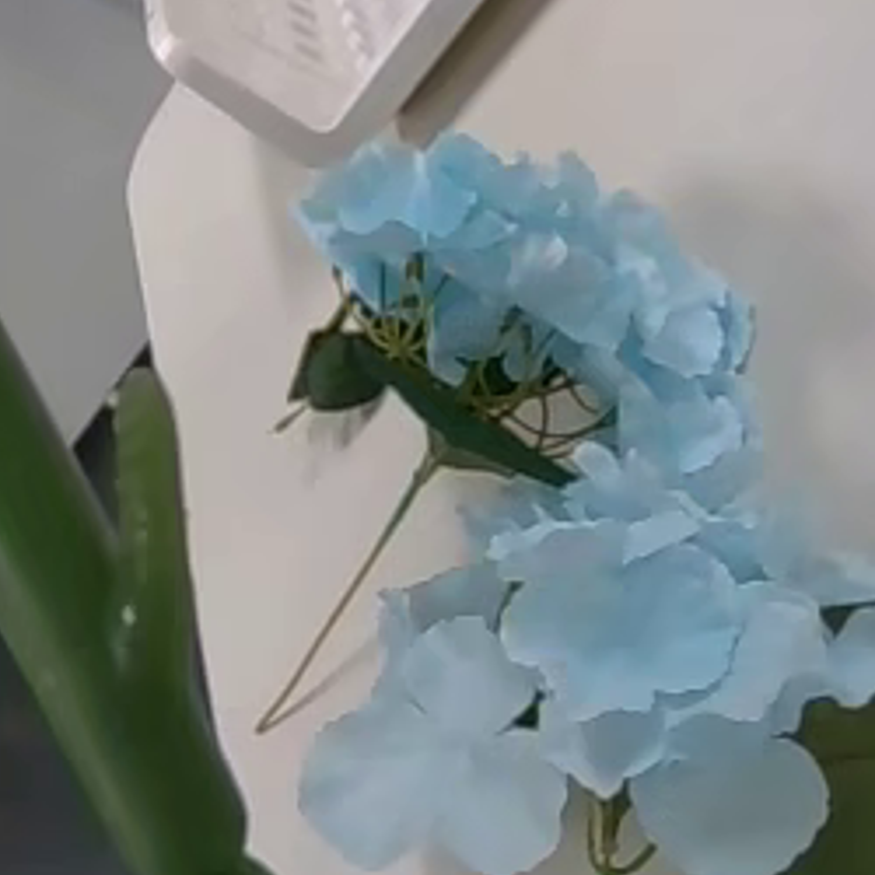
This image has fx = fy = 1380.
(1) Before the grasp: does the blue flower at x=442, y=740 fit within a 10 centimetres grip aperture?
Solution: Yes.
